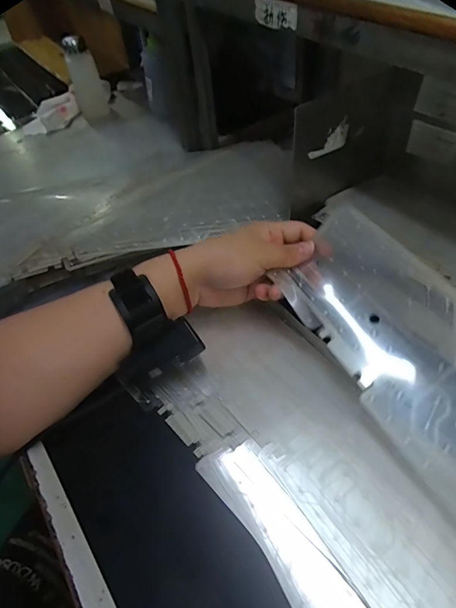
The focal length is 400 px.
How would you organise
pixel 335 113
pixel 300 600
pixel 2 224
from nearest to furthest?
pixel 300 600, pixel 335 113, pixel 2 224

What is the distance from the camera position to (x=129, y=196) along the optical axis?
494mm

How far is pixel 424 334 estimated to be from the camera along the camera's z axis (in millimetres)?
317

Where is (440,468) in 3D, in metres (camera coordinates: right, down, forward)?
(0.149, 0.116, 0.280)

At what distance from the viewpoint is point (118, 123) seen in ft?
2.730

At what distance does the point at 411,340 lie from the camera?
1.051ft

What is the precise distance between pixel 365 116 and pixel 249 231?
19.8 cm

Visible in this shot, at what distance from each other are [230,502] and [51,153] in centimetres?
70.8

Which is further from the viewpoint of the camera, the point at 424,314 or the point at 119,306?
the point at 119,306

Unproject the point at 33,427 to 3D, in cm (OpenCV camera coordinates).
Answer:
(-16.3, 10.4, 33.5)

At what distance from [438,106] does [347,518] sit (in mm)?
422

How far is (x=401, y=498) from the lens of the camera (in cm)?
28.8

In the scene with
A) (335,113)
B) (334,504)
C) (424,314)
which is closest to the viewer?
(334,504)

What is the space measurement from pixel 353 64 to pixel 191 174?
8.44 inches

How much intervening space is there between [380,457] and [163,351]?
0.197 metres

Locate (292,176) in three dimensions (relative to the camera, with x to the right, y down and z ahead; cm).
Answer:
(6.9, -13.5, 42.2)

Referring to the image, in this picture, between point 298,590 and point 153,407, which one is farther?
point 153,407

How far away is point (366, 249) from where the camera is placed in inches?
13.96

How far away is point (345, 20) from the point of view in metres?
0.317

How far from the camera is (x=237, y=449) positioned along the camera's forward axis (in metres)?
0.323

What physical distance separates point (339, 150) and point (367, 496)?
13.81 inches

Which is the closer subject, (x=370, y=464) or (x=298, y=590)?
(x=298, y=590)

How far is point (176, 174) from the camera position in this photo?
496mm
